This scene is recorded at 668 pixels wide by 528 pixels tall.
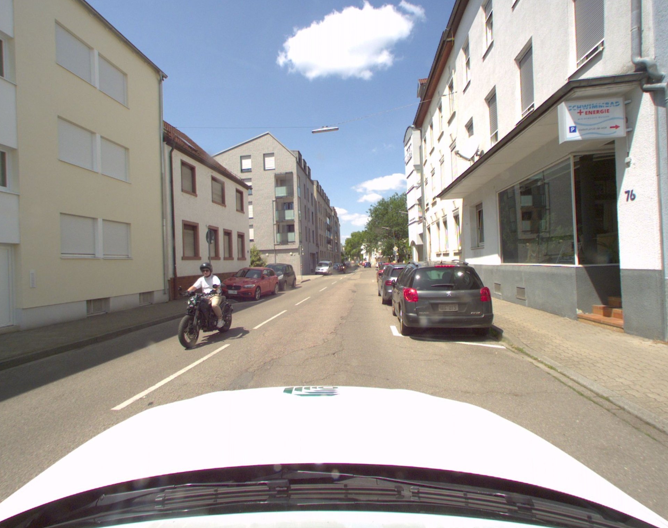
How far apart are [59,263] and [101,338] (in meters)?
3.72

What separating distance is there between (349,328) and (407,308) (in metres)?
1.45

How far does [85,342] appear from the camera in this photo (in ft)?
21.4

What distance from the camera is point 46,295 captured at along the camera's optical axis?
27.6 ft

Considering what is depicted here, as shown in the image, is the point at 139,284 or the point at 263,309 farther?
the point at 139,284

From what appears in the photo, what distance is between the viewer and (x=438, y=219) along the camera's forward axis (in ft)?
67.9

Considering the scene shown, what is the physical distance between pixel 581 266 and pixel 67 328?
1152 cm

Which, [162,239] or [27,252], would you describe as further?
[162,239]

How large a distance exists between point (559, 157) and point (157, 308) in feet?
38.8

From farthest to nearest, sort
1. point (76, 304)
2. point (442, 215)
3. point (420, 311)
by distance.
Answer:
point (442, 215)
point (76, 304)
point (420, 311)

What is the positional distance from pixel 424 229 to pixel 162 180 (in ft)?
59.2

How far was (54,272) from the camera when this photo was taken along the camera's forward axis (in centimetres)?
865

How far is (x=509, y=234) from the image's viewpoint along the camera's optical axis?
11.0 metres

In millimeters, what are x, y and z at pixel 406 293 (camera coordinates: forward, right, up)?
(6616, 1353, -555)

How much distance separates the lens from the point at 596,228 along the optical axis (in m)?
7.70

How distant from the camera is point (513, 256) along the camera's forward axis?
10.9 m

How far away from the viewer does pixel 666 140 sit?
17.2 ft

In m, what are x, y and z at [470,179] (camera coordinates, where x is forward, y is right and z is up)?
(11.74, 4.52, 2.82)

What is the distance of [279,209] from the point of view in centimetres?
4261

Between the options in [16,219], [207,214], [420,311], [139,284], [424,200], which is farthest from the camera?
[424,200]

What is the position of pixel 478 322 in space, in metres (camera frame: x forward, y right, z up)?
(6.43, 2.60, -1.06)

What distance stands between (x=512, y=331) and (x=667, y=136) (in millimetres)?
3655

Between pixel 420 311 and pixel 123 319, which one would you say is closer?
pixel 420 311
